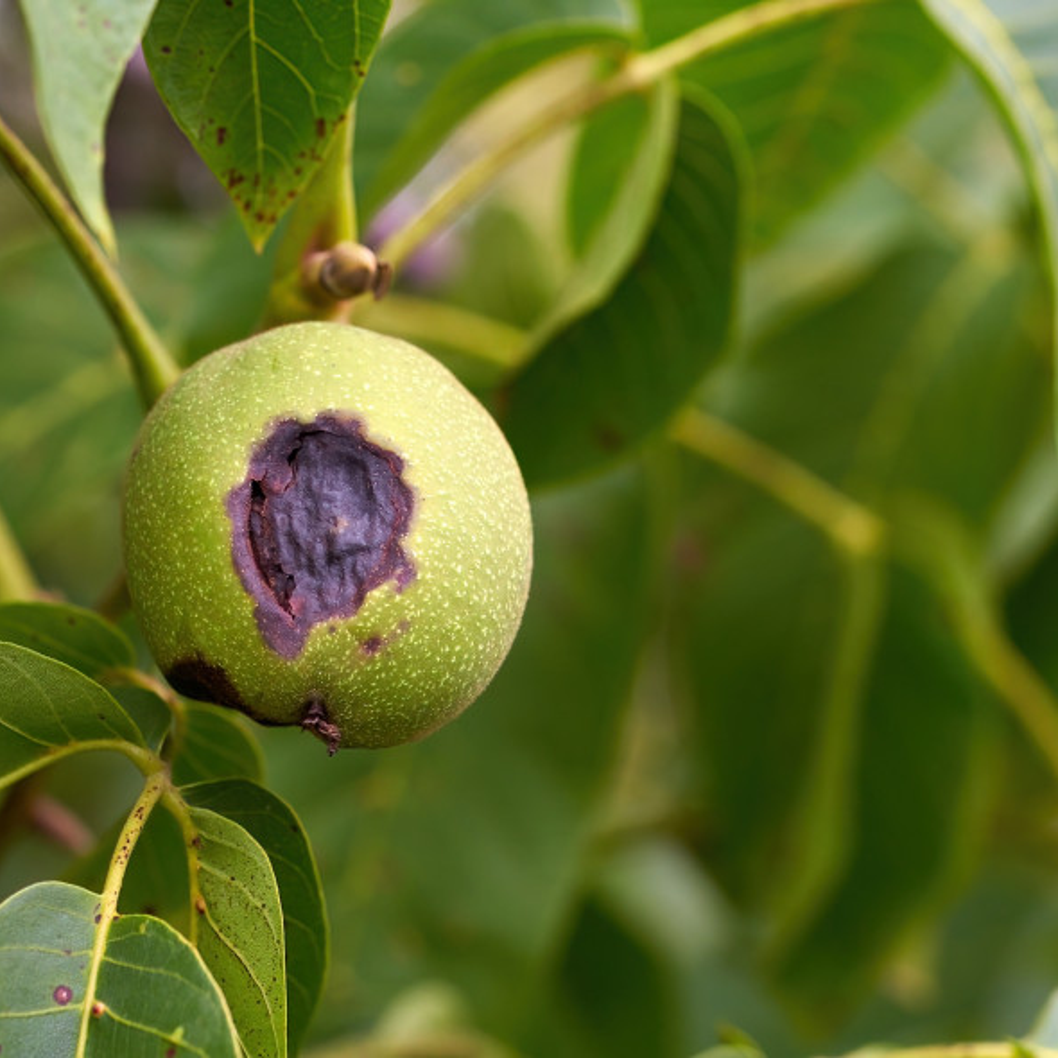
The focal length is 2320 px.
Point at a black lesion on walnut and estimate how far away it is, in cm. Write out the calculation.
Location: (318, 526)
Endpoints: (286, 655), (345, 416)
Size in the image = √((345 − 286)² + (655 − 416)²) = 246 px
Physical size ≈ 2.4 cm
Depth = focal length × physical size ÷ size in the image = 2320 × 2.4 ÷ 246 = 22.6 cm
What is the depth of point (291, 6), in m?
0.235
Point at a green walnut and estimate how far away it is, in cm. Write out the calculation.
Location: (325, 535)
Endpoints: (198, 366), (461, 709)
Size in the image = √((461 − 198)² + (709 − 366)²) = 432 px
Physical size ≈ 4.3 cm
Depth = focal length × physical size ÷ size in the image = 2320 × 4.3 ÷ 432 = 23.1 cm
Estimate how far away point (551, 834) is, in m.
0.426
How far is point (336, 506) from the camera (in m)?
0.228
